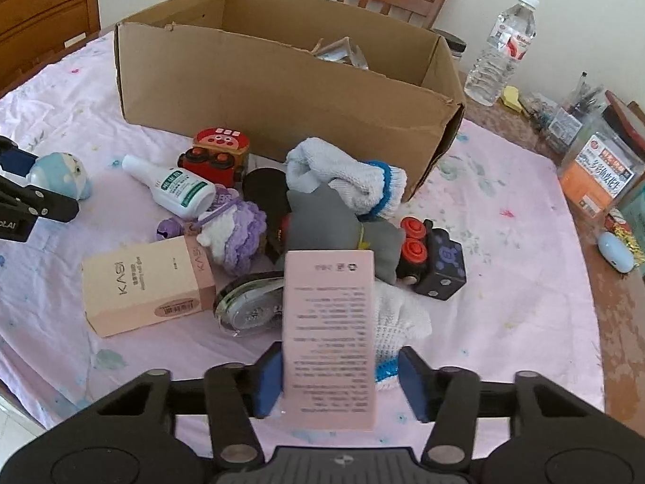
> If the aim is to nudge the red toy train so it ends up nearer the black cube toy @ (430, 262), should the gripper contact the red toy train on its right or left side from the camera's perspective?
left
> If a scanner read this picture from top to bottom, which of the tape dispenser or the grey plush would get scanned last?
the tape dispenser
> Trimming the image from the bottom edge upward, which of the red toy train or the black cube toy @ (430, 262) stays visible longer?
the red toy train
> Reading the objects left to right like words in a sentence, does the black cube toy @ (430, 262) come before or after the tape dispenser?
after
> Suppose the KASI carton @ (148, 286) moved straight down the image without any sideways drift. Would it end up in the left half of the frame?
yes
